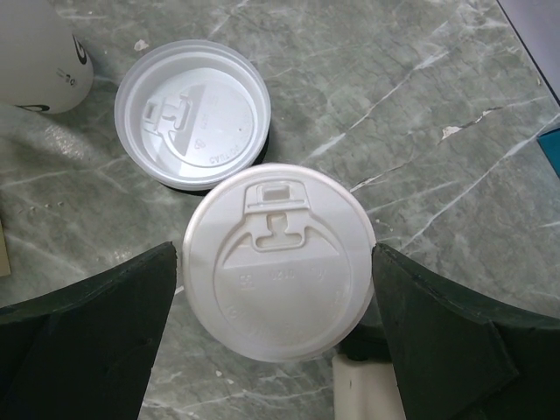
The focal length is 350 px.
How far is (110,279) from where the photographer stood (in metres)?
0.099

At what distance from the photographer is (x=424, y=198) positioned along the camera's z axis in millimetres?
272

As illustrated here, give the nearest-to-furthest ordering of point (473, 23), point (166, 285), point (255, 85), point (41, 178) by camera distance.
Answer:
point (166, 285) → point (255, 85) → point (41, 178) → point (473, 23)

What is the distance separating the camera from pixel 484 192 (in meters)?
0.275

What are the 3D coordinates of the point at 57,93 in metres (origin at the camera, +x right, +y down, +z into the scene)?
(-0.155, -0.078, 0.230)

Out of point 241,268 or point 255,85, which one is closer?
point 241,268

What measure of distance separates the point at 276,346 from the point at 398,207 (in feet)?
0.543

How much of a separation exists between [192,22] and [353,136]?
0.155 metres

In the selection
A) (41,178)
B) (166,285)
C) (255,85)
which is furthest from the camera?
(41,178)

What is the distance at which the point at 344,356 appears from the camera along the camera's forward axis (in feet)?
0.790

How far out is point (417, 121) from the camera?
10.79 inches

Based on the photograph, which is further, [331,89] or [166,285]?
[331,89]

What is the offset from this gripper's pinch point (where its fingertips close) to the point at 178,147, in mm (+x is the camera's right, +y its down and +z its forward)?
(-62, -56, 66)

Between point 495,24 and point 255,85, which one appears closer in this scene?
point 255,85

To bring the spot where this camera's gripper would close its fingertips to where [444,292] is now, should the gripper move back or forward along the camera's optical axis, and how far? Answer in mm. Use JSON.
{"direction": "back", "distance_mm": 60}

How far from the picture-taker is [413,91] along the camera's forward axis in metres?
0.275

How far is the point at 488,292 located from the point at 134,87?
29.9cm

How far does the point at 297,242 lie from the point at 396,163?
0.157 metres

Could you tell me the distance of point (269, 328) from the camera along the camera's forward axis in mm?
147

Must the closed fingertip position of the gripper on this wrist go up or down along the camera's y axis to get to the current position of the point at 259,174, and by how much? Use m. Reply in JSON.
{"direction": "up", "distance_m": 0.033}

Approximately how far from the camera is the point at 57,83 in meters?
0.222

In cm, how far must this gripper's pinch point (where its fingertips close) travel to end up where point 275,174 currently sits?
3.3

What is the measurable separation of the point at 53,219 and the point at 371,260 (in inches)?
9.34

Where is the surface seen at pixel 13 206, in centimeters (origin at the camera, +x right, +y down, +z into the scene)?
(-20.4, -0.1, 25.5)

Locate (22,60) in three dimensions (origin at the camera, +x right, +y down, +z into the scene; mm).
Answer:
(-146, -81, 188)

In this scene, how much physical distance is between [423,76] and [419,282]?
0.230 m

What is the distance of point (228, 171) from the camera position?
20.6 cm
